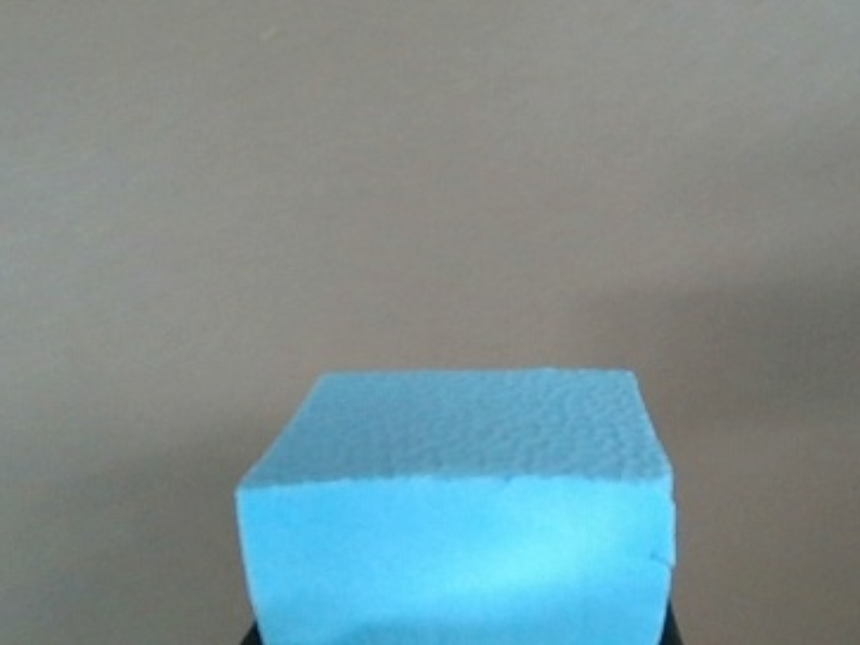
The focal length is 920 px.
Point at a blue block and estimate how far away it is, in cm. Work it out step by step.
Position in the image: (457, 535)
Opposite edges: (259, 622), (663, 617)
Span in pixels = √((663 − 259)² + (622 − 617)²) = 404 px
Actual span ≈ 5.3 cm
Depth = focal length × actual span ÷ span in pixels = 920 × 5.3 ÷ 404 = 12.1 cm
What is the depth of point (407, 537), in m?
0.12
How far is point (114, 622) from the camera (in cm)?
32.7
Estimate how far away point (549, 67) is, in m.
0.31
